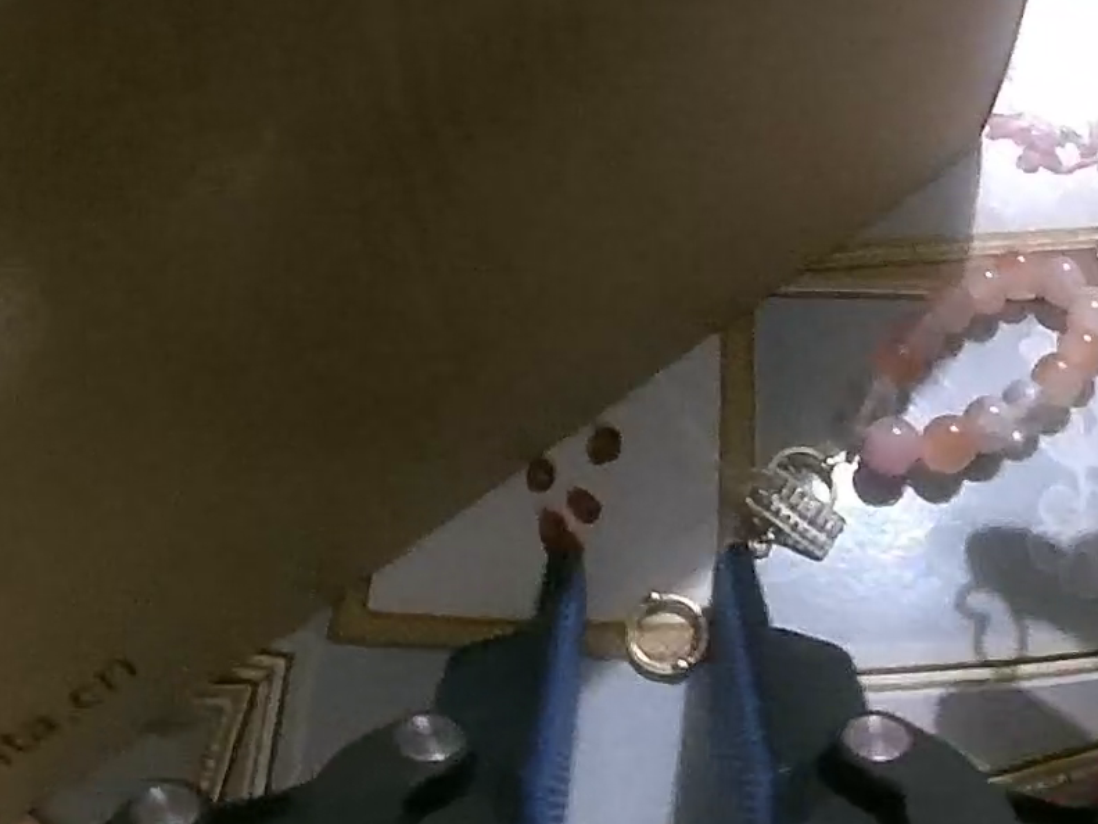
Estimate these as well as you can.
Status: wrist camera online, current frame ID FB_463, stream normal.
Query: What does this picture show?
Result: A gripper with blue-lined jaws is poised over a surface with gold-edged frames, a beaded bracelet and other small pieces of jewellery, with a large brown object blocking part of the view.
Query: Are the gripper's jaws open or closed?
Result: The jaws are open.
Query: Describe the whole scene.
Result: Two dark gripper jaws with blue inner faces reach in from the bottom, with a small round gold-coloured item between them. To the right is a pink and orange beaded bracelet with a silver-coloured ornament beside it, and a few dark red bead-like pieces lie to the left. A large brown object with printed lettering covers much of the upper left, while the right side is brightly lit.
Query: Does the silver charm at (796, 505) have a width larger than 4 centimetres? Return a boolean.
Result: False
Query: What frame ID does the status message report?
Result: FB_463
